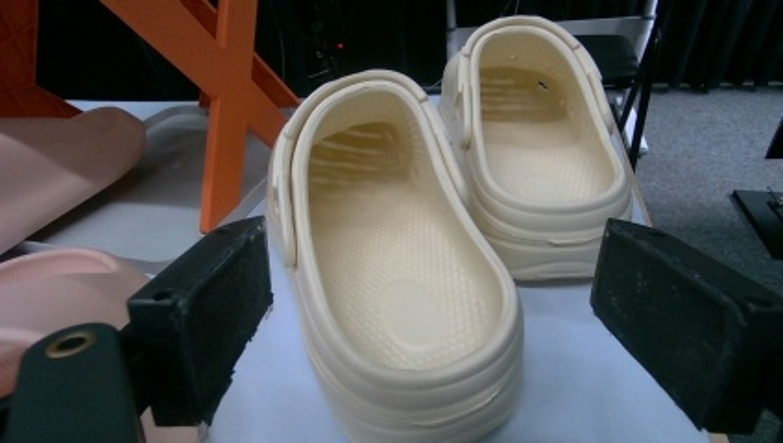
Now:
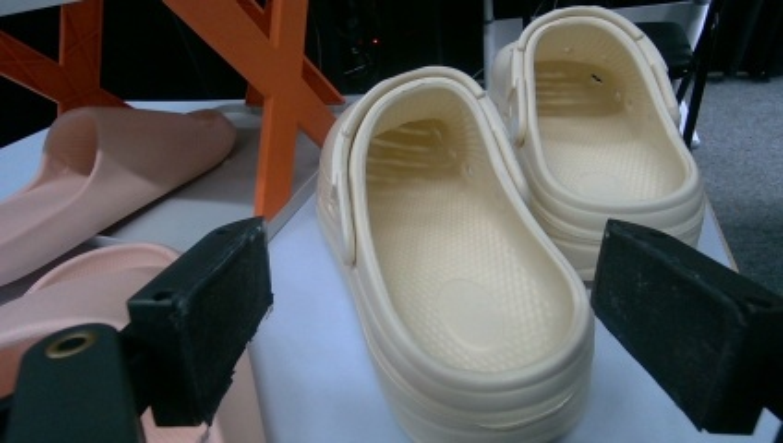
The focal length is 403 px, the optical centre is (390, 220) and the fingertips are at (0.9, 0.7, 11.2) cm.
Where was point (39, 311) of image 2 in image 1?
out of view
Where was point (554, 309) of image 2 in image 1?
[489, 307]
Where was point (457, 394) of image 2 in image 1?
[389, 393]
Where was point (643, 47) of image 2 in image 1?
[580, 56]
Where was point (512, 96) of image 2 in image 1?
[458, 101]
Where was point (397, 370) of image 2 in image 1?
[332, 371]
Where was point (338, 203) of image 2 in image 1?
[279, 206]
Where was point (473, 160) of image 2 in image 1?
[419, 163]
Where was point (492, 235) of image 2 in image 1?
[434, 236]
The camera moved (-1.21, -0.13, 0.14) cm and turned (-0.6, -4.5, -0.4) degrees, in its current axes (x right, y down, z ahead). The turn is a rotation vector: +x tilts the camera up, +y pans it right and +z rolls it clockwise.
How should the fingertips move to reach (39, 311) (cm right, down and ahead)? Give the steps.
In image 1: out of view, so can't triangulate
Depth by eye: about 14.4 cm
Right of the camera: about -12.7 cm
Down from the camera: about 3.3 cm
Offset = (right, down, depth) - fingertips = (-12.7, 3.3, 14.4) - (0.9, 0.7, 11.2) = (-13.6, 2.6, 3.2) cm
Between the fingers? no
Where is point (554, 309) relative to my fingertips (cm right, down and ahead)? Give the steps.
In image 1: (489, 307)
Lens distortion: small
With the camera's turn undone = (489, 307) rotated by (0.6, 4.5, 0.4) degrees = (522, 305)
Shift in x = 522 - 554 = -32 px
Pixels from centre = 522 - 390 = 132 px
Depth = (focal length * move right - pixels from centre * move ahead) / shift = (403 * (-1.21) - 132 * 0.14) / (-32) = (-487.63 - 18.48) / (-32) = -506.11 / (-32) = 15.8 cm
Right of the camera = (x - centre x) * depth / focal length = (554 - 390) * 15.8 / 403 = 6.4 cm
Down from the camera = (y - centre y) * depth / focal length = (309 - 220) * 15.8 / 403 = 3.5 cm
Offset = (right, down, depth) - fingertips = (6.4, 3.5, 15.8) - (0.9, 0.7, 11.2) = (5.5, 2.8, 4.6) cm
Between the fingers? no
